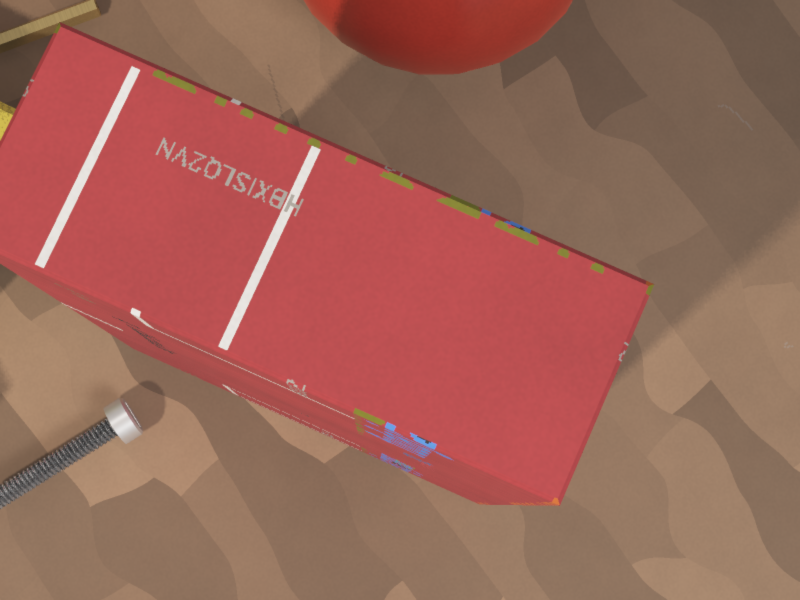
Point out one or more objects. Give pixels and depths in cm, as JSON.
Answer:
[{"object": "bolt", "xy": [74, 450], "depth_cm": 38.8}]

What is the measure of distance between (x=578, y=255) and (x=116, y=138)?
0.074 meters

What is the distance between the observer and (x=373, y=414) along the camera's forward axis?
22.5cm

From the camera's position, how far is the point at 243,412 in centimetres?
39.8

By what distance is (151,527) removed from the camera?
0.393m

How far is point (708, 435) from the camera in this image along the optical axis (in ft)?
1.309

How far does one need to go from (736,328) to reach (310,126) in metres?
0.129

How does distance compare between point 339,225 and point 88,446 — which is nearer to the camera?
point 339,225

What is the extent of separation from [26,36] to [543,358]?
233 mm

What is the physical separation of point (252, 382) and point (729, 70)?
0.198 m

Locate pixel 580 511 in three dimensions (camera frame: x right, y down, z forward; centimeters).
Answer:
(4.8, 5.7, 39.6)

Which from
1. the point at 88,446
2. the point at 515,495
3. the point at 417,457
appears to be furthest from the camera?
the point at 88,446

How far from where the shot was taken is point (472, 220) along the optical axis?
229mm

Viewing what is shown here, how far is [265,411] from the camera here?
398 millimetres

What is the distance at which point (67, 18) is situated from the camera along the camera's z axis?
406 mm

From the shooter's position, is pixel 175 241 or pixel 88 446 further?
pixel 88 446

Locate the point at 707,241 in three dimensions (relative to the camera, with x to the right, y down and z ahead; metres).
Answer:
(0.084, -0.016, 0.406)

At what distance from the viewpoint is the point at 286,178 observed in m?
0.230
